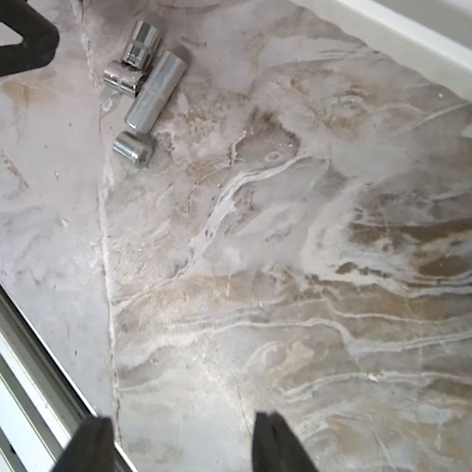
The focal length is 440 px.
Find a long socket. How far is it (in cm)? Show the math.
Location: (161, 84)
Endpoints: (134, 130), (177, 55)
Size in the image = √((177 − 134)² + (130 − 55)²) = 86 px
Real size ≈ 4.9 cm
Distance = focal length × real size / size in the image = 440 × 4.9 / 86 = 25.1 cm
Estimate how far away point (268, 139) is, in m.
0.25
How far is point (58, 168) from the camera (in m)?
0.30
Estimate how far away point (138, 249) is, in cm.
27.2
